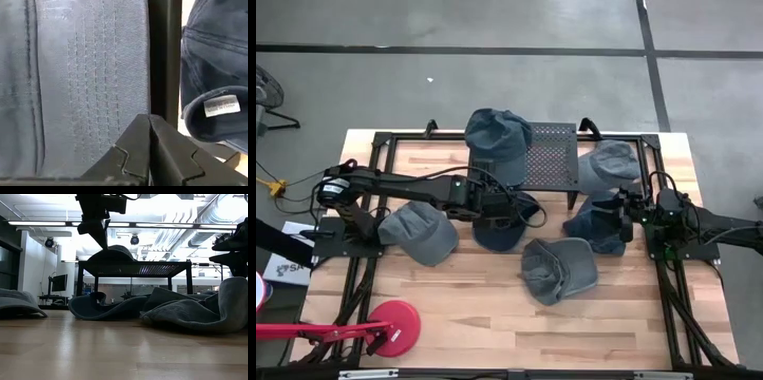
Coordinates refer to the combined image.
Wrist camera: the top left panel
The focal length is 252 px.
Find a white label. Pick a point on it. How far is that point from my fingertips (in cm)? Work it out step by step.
Where the fingertips would meet: at (148, 131), depth ~ 11.0 cm
White label: at (221, 108), depth ~ 23.3 cm
Ahead = object depth - fingertip depth = 23.3 - 11.0 = 12.3 cm
Right of the fingertips ~ 8.0 cm
Down from the fingertips ~ 0.0 cm
Distance = sqrt(ahead**2 + right**2 + down**2) = sqrt(12.3**2 + 8.0**2 + 0.0**2) = 14.7 cm
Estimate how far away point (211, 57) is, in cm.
25.7
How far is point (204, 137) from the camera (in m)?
0.238
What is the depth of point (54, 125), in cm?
16.2
